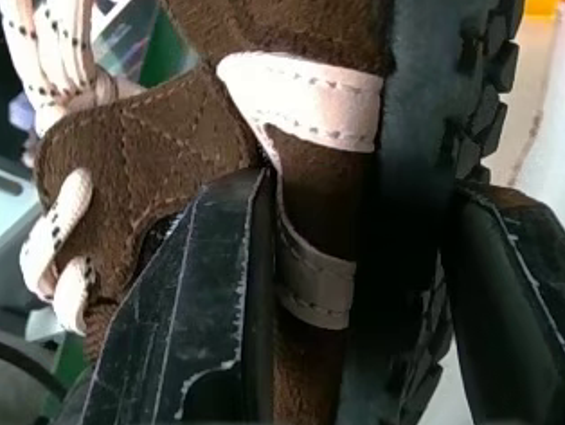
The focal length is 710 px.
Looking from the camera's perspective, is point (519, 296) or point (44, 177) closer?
point (519, 296)

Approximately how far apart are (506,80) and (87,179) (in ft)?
0.24

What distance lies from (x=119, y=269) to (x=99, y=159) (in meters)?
0.02

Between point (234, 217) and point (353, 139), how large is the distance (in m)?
0.02

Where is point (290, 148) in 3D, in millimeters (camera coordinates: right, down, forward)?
(1, -9, 94)

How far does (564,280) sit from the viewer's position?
0.231 feet

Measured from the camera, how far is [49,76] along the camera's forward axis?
0.13 meters

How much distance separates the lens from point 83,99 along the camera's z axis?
0.428 feet

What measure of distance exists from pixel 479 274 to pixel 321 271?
23mm

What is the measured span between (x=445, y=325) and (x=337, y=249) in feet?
0.09

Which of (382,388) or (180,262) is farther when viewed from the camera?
(382,388)

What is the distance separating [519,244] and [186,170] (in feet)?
0.18

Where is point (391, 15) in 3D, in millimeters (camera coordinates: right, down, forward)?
(14, -25, 89)

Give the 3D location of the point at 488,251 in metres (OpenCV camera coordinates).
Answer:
(0.024, 0.004, 0.081)

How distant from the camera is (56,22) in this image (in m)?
0.13

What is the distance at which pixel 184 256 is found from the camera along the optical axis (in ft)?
0.25

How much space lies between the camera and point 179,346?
0.210ft

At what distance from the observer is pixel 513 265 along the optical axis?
0.07m

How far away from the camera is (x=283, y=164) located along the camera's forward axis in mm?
95

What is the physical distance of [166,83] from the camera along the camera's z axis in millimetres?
115
